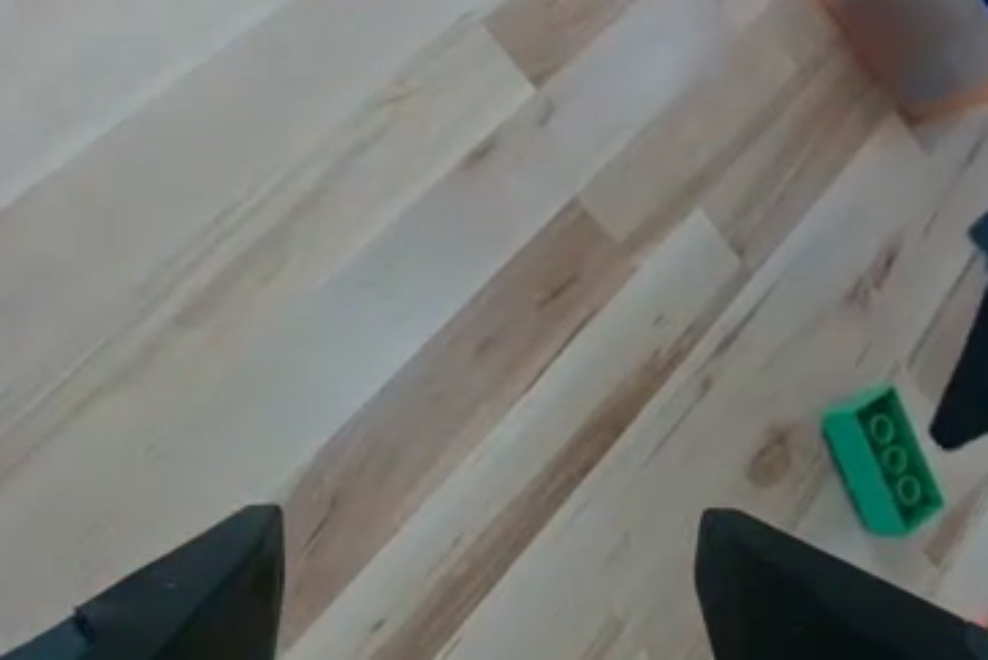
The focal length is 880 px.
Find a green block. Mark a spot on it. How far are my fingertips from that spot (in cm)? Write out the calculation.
Where the fingertips would meet: pixel (507, 553), depth: about 11.0 cm
Green block: pixel (869, 433), depth: about 40.5 cm
Forward = object depth - fingertip depth = 40.5 - 11.0 = 29.5 cm
Right of the fingertips: about 19.5 cm
Down from the fingertips: about -0.4 cm
Straight-line distance = sqrt(forward^2 + right^2 + down^2) = sqrt(29.5^2 + 19.5^2 + (-0.4)^2) = 35.4 cm
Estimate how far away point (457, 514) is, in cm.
34.7
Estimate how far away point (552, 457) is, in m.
0.365
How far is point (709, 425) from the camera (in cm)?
39.8
